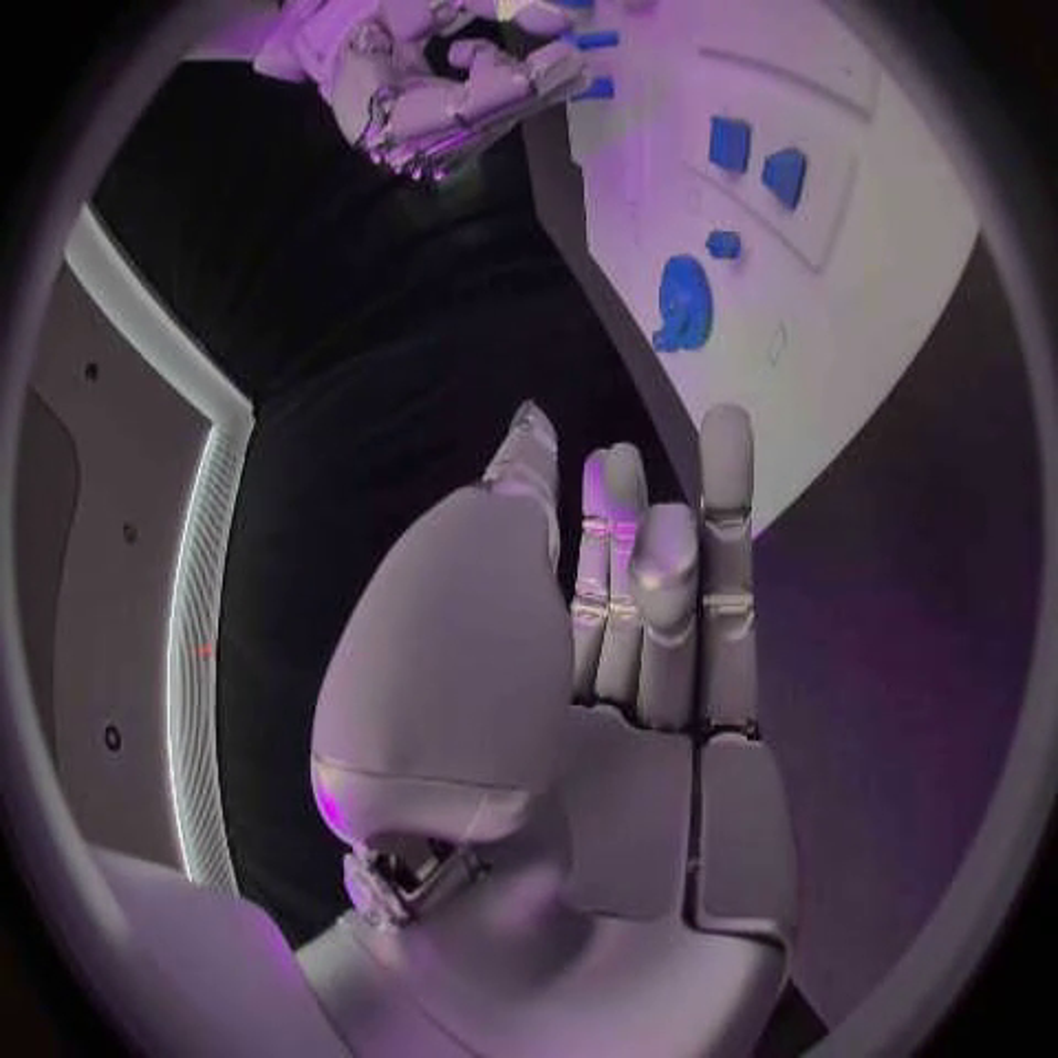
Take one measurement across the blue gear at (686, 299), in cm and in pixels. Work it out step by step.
Physical size ~ 5.8 cm
Edge pixels: (680, 350), (692, 258)
Size in pixels = sqrt((692 - 680)**2 + (350 - 258)**2) = 93 px
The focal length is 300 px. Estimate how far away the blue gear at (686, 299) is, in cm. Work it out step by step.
Distance from the camera = focal length * physical size / size in pixels = 300 * 5.8 / 93 = 18.7 cm
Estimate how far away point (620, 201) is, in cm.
21.0
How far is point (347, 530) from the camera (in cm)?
75.1
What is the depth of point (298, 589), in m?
0.76
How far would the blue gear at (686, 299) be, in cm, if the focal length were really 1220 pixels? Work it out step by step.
Distance from the camera = focal length * physical size / size in pixels = 1220 * 5.8 / 93 = 76.1 cm
